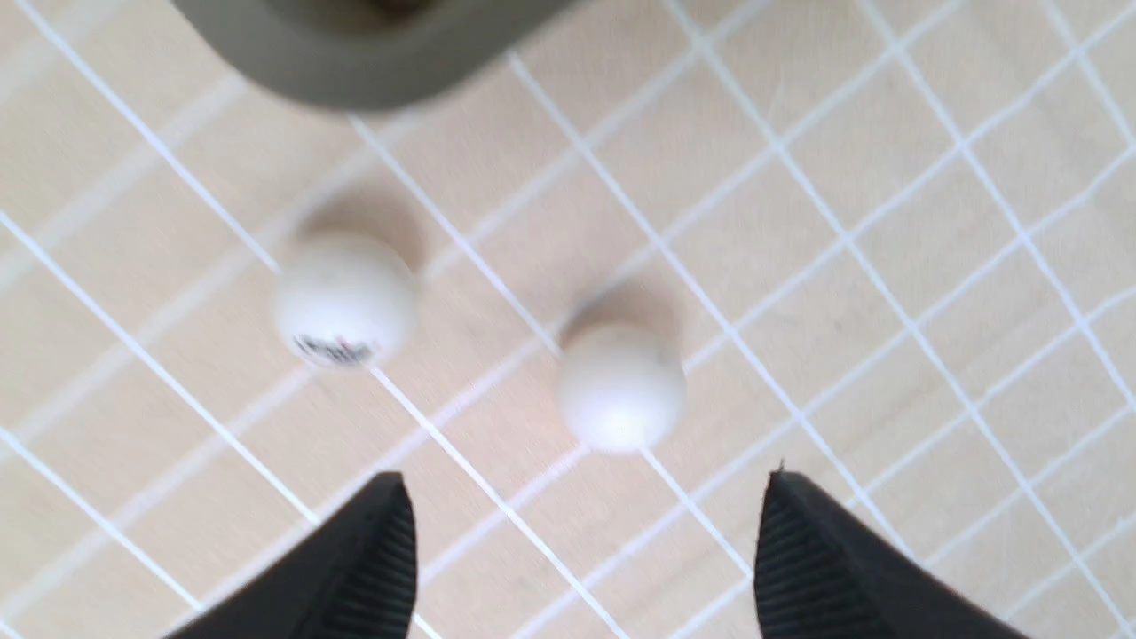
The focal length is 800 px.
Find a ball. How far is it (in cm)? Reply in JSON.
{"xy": [621, 384], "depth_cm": 22.6}
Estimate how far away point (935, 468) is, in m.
0.284
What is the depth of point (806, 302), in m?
0.266
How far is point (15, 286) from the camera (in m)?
0.238
